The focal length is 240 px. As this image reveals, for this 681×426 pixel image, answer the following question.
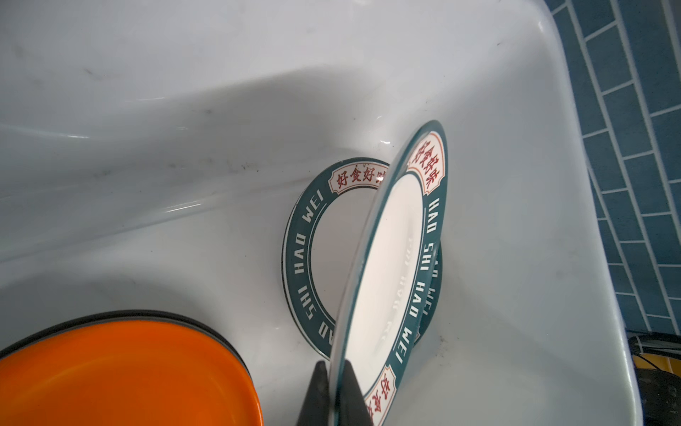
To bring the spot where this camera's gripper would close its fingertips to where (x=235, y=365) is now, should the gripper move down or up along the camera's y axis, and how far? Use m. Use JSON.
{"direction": "down", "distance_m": 0.025}

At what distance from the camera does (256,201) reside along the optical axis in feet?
0.638

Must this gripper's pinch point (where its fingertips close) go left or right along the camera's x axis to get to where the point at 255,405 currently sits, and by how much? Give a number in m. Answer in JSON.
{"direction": "left", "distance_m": 0.046}

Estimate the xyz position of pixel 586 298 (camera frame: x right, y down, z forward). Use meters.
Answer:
(0.194, 0.046, 0.180)

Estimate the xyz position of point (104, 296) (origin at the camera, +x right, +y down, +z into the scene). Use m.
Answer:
(-0.139, 0.036, 0.146)

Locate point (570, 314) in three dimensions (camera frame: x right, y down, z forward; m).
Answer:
(0.191, 0.060, 0.190)

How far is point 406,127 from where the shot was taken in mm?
243

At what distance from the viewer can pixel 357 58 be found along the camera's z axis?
132mm

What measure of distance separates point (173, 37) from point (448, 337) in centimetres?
33.7

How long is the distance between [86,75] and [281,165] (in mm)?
124

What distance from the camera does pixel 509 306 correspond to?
0.738 feet

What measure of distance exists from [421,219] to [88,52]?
17.7 centimetres

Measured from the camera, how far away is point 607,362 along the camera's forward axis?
179mm

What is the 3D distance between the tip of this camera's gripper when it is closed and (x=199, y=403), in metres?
0.101

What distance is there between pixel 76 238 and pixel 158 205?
0.146 ft

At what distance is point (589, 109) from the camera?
1.466 ft

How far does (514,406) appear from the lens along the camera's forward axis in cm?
21.6

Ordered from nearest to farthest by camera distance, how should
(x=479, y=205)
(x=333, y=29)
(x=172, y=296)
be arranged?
(x=333, y=29), (x=172, y=296), (x=479, y=205)

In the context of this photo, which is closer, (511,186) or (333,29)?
(333,29)

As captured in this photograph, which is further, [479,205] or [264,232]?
[479,205]

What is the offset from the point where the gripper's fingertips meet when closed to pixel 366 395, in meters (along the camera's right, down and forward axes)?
(0.023, 0.043, 0.054)

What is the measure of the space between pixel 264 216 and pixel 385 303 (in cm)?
11.4

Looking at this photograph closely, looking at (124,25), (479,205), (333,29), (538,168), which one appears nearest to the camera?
(124,25)

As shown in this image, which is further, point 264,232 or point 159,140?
point 264,232

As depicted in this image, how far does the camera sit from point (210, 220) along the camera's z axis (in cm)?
17.7

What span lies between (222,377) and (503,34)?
0.877 ft

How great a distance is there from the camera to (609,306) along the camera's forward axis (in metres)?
0.173
